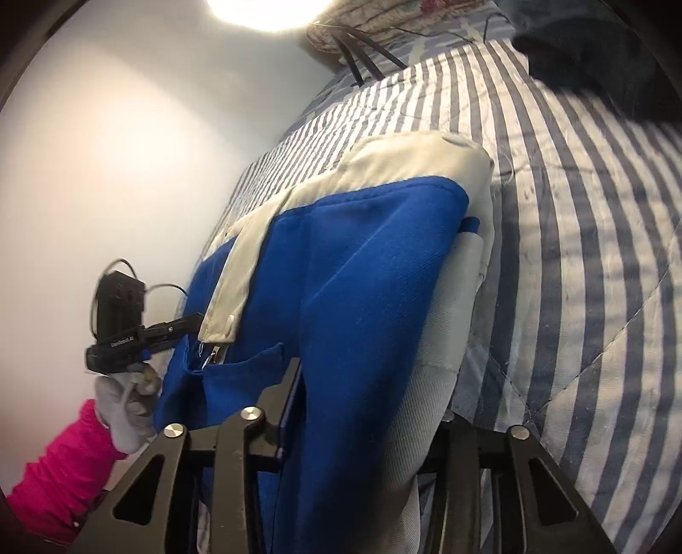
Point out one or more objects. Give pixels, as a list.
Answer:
- quilt (575, 212)
- pink sleeve (56, 468)
- jacket (362, 255)

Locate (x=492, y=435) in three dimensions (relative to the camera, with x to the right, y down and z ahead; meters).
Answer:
(0.050, 0.047, 0.068)

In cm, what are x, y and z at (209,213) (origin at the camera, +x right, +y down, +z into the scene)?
(-34.0, -20.5, 59.4)

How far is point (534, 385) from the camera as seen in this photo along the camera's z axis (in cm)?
8.5

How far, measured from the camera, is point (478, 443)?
65mm

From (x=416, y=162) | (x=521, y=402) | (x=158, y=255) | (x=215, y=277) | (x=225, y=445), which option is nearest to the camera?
(x=225, y=445)

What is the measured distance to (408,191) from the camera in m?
0.102

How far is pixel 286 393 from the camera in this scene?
8.9 centimetres

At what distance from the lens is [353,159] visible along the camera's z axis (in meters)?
0.140

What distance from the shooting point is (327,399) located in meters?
0.082

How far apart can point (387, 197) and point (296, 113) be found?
83.9cm

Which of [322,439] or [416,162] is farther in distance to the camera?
[416,162]

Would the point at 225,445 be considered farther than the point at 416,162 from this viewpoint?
No

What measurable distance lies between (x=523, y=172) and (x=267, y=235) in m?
0.174

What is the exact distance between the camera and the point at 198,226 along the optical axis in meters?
0.583

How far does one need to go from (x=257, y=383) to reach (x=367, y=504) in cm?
8.2

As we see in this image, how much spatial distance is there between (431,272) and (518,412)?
73 mm

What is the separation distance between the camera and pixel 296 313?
5.12 inches
